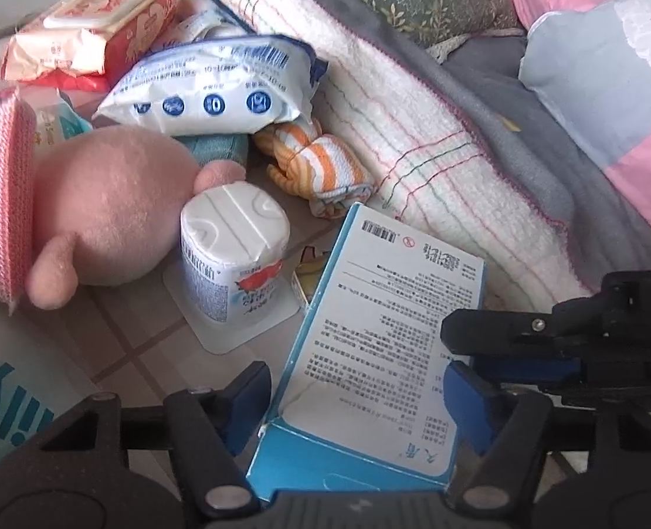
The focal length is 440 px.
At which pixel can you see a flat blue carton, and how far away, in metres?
[384,337], 0.156 metres

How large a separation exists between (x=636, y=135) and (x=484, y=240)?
0.232 m

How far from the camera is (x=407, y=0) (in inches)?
15.96

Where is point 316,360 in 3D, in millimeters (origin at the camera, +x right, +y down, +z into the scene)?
(-3, 32, 146)

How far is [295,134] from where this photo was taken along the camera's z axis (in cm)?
26.6

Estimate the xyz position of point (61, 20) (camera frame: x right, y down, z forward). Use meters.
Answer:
(-0.231, -0.208, 0.285)

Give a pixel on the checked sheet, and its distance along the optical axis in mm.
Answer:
[131, 337], 204 mm

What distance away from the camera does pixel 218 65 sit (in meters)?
0.228

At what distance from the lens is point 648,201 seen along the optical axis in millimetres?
338

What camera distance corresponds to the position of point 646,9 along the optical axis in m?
0.276

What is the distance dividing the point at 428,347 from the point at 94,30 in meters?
0.338

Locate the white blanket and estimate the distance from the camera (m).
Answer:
(413, 119), 0.287 m

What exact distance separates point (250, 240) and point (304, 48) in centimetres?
14.6

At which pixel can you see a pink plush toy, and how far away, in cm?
(114,202), 16.8 cm

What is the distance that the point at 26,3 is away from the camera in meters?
1.185

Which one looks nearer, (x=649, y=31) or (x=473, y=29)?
(x=649, y=31)

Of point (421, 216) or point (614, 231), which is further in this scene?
point (614, 231)

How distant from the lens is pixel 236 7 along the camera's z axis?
1.171 feet

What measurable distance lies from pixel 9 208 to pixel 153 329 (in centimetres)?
9.8

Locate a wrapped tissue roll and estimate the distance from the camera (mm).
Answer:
[233,254], 179 mm

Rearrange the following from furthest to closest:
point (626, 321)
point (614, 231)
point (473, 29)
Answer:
point (473, 29)
point (614, 231)
point (626, 321)

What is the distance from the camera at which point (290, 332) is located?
22.7cm
